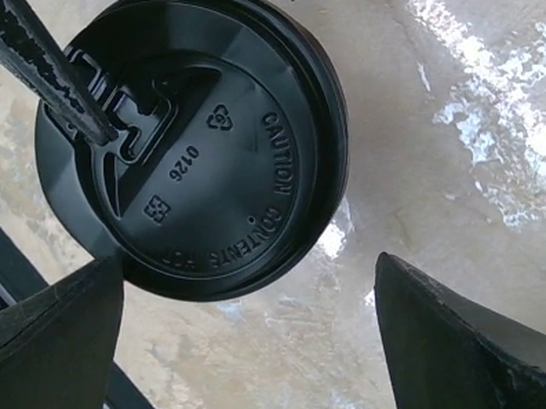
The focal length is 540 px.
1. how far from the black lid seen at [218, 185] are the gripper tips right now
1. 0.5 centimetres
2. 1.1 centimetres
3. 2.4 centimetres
3
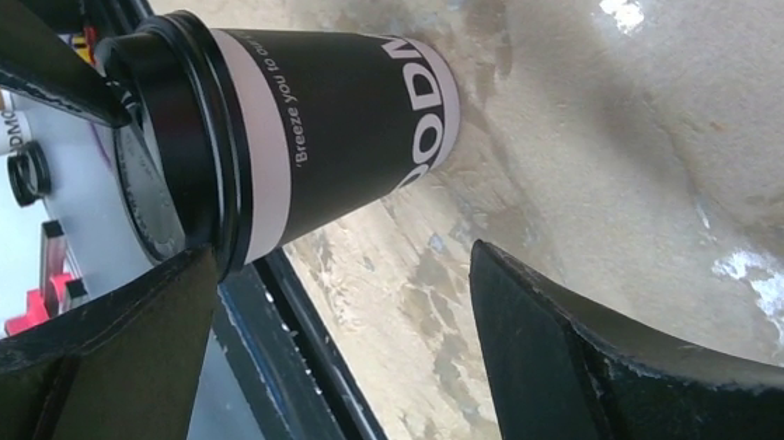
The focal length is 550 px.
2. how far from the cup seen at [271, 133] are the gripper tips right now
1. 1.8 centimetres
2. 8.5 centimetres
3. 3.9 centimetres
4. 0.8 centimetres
3
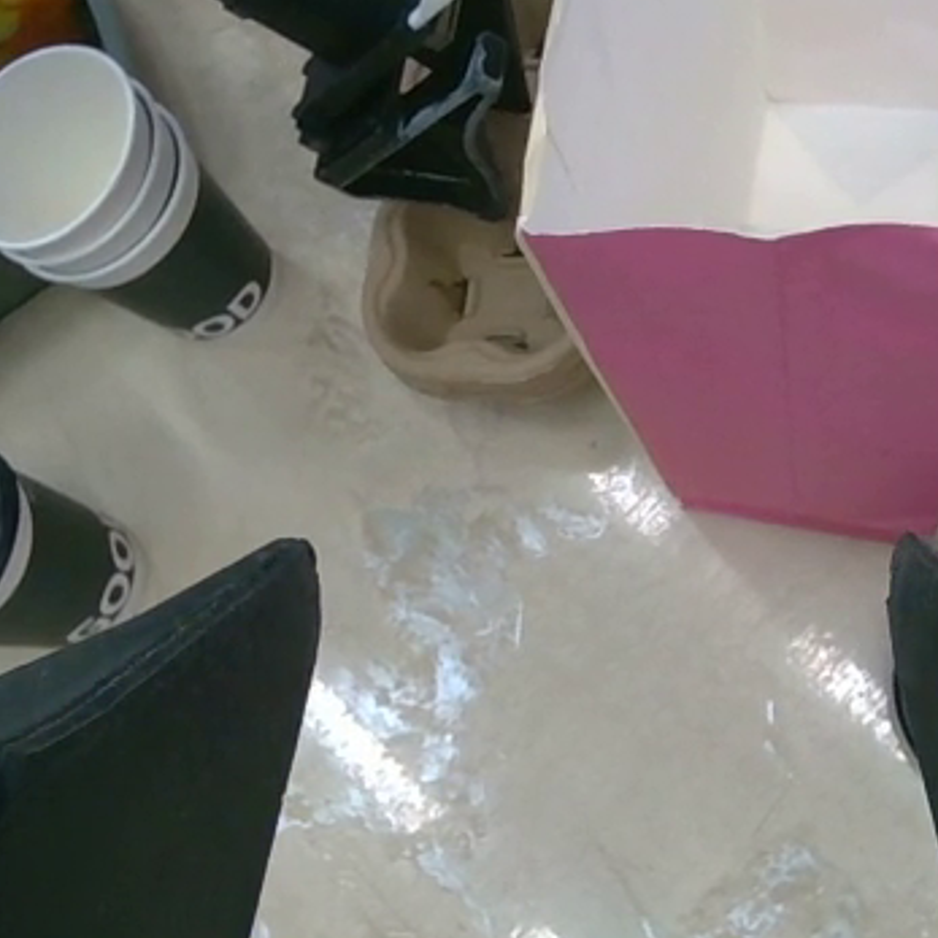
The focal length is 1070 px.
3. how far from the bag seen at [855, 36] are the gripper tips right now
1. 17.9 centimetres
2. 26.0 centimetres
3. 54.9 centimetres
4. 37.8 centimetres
4
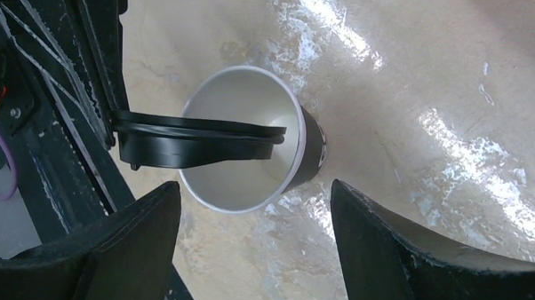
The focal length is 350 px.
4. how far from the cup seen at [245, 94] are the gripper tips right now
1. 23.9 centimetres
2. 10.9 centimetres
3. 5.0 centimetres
2
